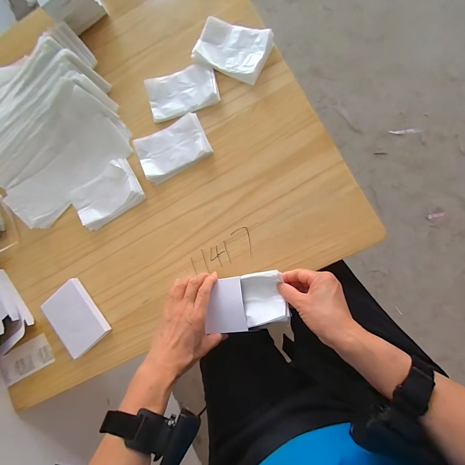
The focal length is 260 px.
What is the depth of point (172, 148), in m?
0.458
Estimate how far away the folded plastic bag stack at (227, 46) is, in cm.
45.9
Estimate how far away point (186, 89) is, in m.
0.462
